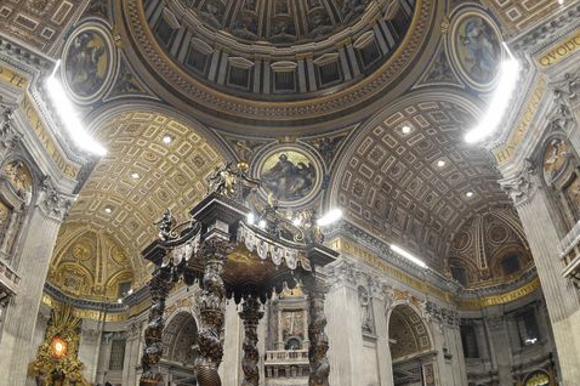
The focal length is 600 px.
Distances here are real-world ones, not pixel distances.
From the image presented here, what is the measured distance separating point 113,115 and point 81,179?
2390 millimetres

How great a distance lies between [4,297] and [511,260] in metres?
20.9

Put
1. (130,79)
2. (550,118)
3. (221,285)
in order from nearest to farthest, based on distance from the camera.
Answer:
(221,285), (550,118), (130,79)

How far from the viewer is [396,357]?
2435cm

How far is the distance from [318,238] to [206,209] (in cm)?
301

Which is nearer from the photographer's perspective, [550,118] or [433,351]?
[550,118]

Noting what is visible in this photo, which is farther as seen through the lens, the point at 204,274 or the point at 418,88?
the point at 418,88

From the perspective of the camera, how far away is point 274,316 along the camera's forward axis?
21790 mm

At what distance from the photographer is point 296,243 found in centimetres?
1377

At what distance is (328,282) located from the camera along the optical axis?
70.6 feet

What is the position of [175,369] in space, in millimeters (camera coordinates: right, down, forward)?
(-4653, 7164, 23861)

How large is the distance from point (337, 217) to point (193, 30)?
8.85 metres

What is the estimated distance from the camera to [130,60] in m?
20.6

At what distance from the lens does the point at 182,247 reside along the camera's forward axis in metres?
13.2

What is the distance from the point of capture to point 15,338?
15297 mm

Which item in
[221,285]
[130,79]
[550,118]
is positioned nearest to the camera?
[221,285]

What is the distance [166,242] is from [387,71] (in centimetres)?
1217

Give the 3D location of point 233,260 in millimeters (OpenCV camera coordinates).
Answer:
(-1281, 1532, 13469)

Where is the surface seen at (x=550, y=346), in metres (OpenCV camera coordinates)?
(10.41, 6.15, 23.74)

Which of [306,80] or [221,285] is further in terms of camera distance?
[306,80]

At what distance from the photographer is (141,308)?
2520 cm

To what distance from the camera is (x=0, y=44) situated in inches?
597

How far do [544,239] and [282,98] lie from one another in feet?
38.6
